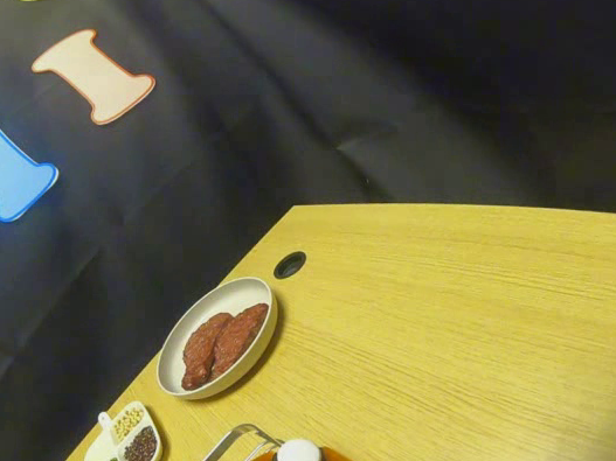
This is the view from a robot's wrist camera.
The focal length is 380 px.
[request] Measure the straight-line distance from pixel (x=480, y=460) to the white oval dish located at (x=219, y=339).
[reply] About 33 cm apart.
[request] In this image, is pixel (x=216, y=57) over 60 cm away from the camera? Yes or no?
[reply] yes
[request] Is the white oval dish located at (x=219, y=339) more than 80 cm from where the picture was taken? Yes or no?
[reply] no
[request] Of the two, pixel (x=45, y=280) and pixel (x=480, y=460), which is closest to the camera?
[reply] Going with pixel (x=480, y=460).
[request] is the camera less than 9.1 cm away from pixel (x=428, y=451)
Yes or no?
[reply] no
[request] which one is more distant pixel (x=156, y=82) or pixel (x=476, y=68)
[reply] Pixel (x=156, y=82) is further.
